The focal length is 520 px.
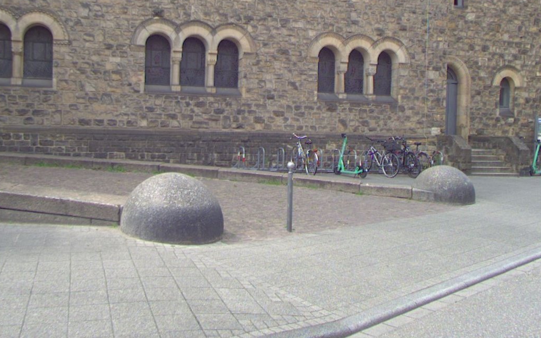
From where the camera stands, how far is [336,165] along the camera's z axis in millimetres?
15502

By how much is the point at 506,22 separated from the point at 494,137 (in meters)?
4.40

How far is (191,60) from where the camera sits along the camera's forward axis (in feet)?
48.9

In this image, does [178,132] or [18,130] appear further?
[178,132]

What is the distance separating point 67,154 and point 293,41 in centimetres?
738

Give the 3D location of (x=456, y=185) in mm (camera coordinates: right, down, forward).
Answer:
(3784, 312, 11086)

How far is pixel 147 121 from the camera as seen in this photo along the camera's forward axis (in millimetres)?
14184

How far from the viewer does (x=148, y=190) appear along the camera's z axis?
20.3 ft

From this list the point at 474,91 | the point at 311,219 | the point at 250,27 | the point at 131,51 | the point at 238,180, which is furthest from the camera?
the point at 474,91

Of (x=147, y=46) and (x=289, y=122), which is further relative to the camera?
(x=289, y=122)

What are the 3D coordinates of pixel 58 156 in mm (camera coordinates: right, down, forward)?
(-4873, -273, 11619)

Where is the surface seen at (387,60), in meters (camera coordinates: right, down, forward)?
(3.85, -3.47, 17.44)

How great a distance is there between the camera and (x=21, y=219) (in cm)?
639

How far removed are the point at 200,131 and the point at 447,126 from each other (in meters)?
8.44

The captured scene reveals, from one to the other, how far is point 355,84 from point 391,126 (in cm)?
172

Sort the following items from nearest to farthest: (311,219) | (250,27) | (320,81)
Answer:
1. (311,219)
2. (250,27)
3. (320,81)

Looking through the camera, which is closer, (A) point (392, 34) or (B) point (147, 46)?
(B) point (147, 46)

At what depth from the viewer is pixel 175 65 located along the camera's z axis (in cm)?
1451

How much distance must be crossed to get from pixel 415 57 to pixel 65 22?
10.9 m

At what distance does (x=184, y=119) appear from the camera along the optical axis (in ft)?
47.8

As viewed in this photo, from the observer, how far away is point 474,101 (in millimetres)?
19360

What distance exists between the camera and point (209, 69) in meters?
14.9

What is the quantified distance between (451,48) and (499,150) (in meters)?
3.74
